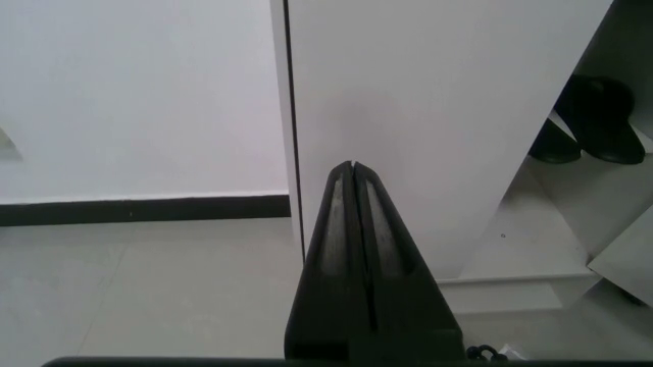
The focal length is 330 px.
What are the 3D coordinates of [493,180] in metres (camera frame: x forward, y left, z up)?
(0.381, -0.192, 0.008)

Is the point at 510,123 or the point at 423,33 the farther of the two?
the point at 510,123

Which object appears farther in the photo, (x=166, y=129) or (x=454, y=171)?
(x=166, y=129)

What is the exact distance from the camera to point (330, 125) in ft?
1.00

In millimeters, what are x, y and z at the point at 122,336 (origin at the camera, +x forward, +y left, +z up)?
(631, 383, -284)

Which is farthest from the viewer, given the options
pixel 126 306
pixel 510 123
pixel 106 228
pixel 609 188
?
pixel 106 228

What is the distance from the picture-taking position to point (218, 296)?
0.69 metres

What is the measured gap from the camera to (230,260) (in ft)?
2.43

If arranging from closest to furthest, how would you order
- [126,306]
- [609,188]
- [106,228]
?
1. [609,188]
2. [126,306]
3. [106,228]

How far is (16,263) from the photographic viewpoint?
0.74 meters

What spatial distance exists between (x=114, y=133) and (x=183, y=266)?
0.31 meters

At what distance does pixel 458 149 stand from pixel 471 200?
89 mm

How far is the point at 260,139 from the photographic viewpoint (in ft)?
2.19

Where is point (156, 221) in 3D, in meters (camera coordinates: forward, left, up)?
(0.803, 0.405, -0.082)

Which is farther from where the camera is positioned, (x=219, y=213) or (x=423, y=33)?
(x=219, y=213)

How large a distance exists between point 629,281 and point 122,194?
38.27 inches

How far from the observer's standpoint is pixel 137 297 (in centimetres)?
68.3

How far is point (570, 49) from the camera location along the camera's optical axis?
0.903 ft

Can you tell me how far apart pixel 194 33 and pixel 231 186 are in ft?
1.08

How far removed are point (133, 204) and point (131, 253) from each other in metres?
0.11

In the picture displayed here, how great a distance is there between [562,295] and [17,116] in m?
1.09

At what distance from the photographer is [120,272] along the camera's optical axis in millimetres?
719

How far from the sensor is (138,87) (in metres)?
0.58
